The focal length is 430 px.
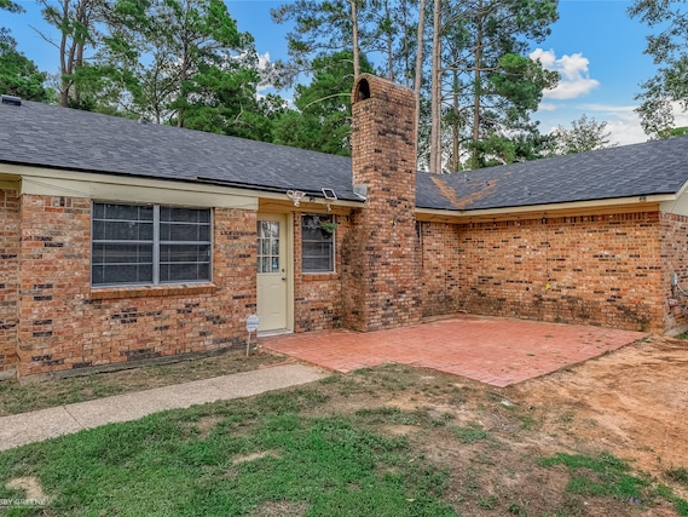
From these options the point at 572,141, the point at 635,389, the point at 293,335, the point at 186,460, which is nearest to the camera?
the point at 186,460

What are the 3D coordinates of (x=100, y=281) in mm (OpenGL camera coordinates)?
(-3389, -320, -6028)

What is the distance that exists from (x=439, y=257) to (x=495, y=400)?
7.03 meters

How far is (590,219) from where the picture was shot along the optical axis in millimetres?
9578

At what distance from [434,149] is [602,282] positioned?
13650 mm

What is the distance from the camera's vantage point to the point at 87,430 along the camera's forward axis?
379 cm

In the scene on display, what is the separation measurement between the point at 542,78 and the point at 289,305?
18300 millimetres

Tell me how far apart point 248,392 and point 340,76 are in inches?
747

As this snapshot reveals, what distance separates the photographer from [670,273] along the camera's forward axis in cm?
890

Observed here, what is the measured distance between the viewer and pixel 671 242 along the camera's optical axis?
353 inches

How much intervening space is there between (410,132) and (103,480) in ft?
27.8

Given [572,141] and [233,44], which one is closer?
[233,44]

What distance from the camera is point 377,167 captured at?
8999mm

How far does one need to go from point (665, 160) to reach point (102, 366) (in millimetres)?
11828

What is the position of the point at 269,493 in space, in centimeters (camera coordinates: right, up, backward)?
(-48, -150, -277)

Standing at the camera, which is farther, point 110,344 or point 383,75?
point 383,75

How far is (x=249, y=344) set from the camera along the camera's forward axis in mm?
7213

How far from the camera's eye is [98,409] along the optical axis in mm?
4414

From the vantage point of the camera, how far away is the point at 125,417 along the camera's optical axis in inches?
165

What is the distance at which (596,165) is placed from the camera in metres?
11.2

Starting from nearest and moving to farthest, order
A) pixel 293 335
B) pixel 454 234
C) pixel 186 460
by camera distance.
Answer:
pixel 186 460, pixel 293 335, pixel 454 234

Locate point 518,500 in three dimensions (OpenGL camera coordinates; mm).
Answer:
(1120, -1556, -2778)

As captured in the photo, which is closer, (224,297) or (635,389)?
(635,389)
